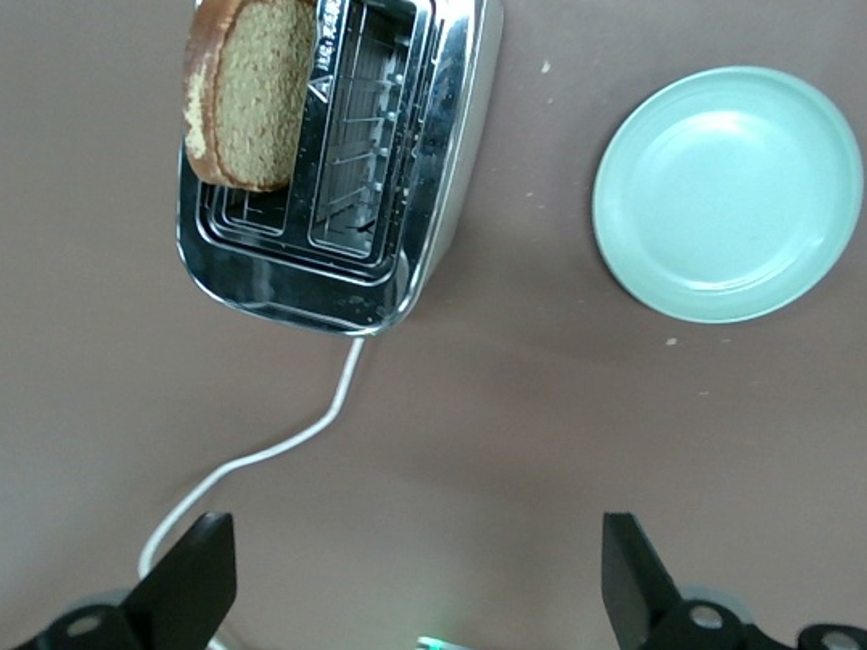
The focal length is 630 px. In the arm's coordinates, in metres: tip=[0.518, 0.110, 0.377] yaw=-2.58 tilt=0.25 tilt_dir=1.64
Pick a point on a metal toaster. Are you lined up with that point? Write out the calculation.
Metal toaster: at (335, 251)
Where the gripper would land: (502, 222)
Error right in the picture ≈ -0.086 m
Error up in the picture ≈ 0.021 m (measured parallel to the ground, though from here the point appears below the landing spot)
Picture right, in the arm's axes = (cos(yaw), sin(yaw)) = (cos(-2.58), sin(-2.58)) = (-0.846, -0.533)
Picture up, in the arm's axes = (-sin(yaw), cos(yaw)) = (0.533, -0.846)
Move = error right × picture right + error up × picture up = -0.086 × (-0.846, -0.533) + 0.021 × (0.533, -0.846) = (0.084, 0.028) m
New position = tip + move = (0.518, 0.110) + (0.084, 0.028) = (0.602, 0.138) m
Length of the move = √(0.084² + 0.028²) = 0.089 m
Lined up (within 0.02 m)? 0.089 ≥ 0.02, so no
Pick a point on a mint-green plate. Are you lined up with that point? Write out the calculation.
Mint-green plate: at (729, 185)
Where the gripper would land: (502, 222)
Error right in the picture ≈ 0.182 m
Error up in the picture ≈ 0.031 m
Picture right, in the arm's axes = (cos(yaw), sin(yaw)) = (cos(-2.58), sin(-2.58)) = (-0.846, -0.533)
Picture up, in the arm's axes = (-sin(yaw), cos(yaw)) = (0.533, -0.846)
Move = error right × picture right + error up × picture up = 0.182 × (-0.846, -0.533) + 0.031 × (0.533, -0.846) = (-0.137, -0.123) m
New position = tip + move = (0.518, 0.110) + (-0.137, -0.123) = (0.381, -0.013) m
Length of the move = √((-0.137)² + (-0.123)²) = 0.184 m
Lined up (within 0.02 m)? 0.184 ≥ 0.02, so no
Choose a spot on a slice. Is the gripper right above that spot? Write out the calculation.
Slice: at (253, 29)
Where the gripper would land: (502, 222)
Error right in the picture ≈ -0.112 m
Error up in the picture ≈ 0.140 m
Picture right, in the arm's axes = (cos(yaw), sin(yaw)) = (cos(-2.58), sin(-2.58)) = (-0.846, -0.533)
Picture up, in the arm's axes = (-sin(yaw), cos(yaw)) = (0.533, -0.846)
Move = error right × picture right + error up × picture up = -0.112 × (-0.846, -0.533) + 0.140 × (0.533, -0.846) = (0.169, -0.059) m
New position = tip + move = (0.518, 0.110) + (0.169, -0.059) = (0.687, 0.051) m
Length of the move = √(0.169² + (-0.059)²) = 0.179 m
Lined up (within 0.02 m)? 0.179 ≥ 0.02, so no
